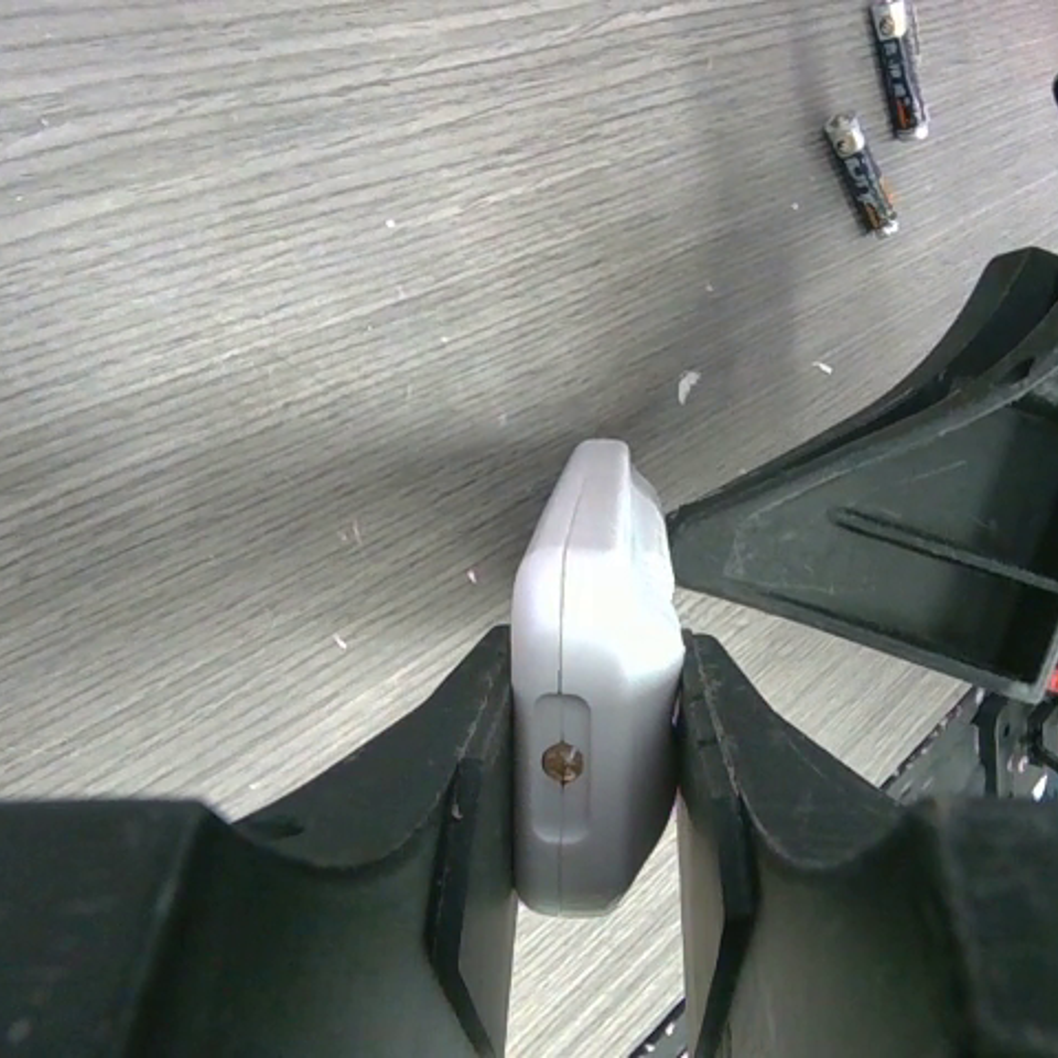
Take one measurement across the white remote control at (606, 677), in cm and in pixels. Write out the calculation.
True span: about 2.0 cm
Endpoints: (512, 677), (677, 677)
Apparent span = 677 - 512 = 165 px
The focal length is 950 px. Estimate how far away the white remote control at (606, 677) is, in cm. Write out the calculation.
Depth = focal length * true span / apparent span = 950 * 2.0 / 165 = 11.5 cm
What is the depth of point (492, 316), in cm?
21.1
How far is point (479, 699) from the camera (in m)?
0.108
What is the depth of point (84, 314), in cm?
15.5
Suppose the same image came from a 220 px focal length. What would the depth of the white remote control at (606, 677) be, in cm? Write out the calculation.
Depth = focal length * true span / apparent span = 220 * 2.0 / 165 = 2.7 cm
